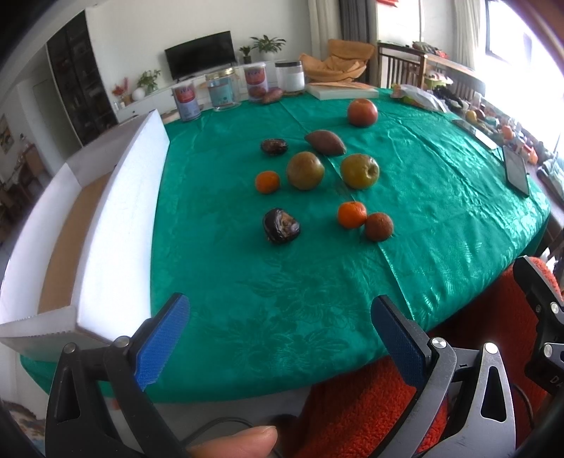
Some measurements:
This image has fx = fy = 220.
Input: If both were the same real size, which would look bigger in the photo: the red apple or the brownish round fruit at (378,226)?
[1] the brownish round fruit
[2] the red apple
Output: 1
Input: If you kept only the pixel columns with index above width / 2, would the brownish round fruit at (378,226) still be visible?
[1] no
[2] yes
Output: 2
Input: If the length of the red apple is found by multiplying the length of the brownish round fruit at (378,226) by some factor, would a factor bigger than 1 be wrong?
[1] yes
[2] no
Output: 2
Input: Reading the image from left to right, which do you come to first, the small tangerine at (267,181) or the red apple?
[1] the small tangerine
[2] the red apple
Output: 1
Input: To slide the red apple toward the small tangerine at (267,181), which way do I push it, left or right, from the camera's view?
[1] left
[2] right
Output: 1
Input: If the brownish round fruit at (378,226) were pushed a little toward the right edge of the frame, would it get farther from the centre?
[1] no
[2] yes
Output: 2
